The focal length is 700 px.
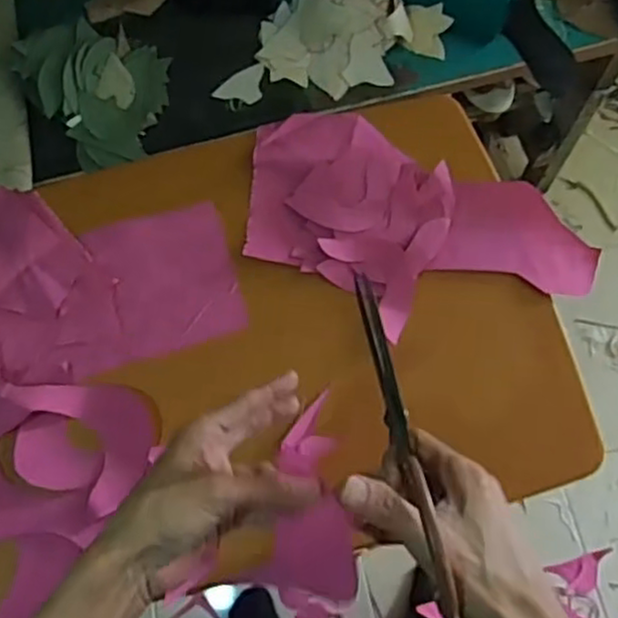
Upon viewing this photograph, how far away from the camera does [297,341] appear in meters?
0.779

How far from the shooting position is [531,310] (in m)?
0.761

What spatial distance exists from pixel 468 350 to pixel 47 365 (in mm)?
451

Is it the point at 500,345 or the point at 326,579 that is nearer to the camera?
the point at 326,579

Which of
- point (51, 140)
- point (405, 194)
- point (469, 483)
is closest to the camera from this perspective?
point (469, 483)

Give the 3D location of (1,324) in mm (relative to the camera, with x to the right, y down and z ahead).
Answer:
(-348, 17, 776)

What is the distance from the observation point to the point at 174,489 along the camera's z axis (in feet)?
1.410

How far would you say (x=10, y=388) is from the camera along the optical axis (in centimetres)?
73.6

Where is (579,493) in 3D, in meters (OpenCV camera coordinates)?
(0.505, 0.342, 1.405)

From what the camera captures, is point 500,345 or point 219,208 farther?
point 219,208

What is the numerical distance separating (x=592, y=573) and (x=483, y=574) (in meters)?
1.074

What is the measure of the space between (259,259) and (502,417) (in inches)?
12.04

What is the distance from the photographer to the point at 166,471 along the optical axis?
44.7cm

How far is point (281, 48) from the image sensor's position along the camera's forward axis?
993 millimetres

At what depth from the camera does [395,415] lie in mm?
442

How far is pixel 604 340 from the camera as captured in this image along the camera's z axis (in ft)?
4.832

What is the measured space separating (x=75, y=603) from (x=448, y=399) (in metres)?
0.436

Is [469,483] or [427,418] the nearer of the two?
[469,483]

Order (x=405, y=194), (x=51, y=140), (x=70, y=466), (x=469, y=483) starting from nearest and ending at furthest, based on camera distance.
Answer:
(x=469, y=483)
(x=70, y=466)
(x=405, y=194)
(x=51, y=140)

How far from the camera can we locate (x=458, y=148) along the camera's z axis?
0.875m

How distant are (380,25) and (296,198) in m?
0.327

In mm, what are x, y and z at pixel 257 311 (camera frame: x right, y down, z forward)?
(-58, 2, 787)

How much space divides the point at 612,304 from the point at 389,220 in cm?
92.7
